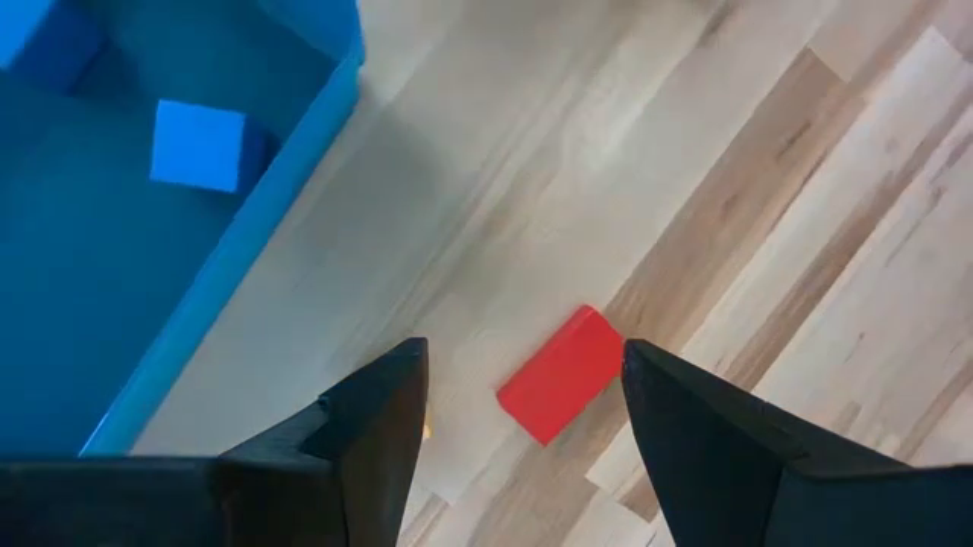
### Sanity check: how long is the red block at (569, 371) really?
Around 59 millimeters.

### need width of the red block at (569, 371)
Around 32 millimeters.

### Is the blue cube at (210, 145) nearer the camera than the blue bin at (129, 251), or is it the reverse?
The blue cube.

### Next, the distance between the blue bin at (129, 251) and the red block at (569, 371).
Around 194 millimeters.

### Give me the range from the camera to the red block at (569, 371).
Around 219 millimeters.

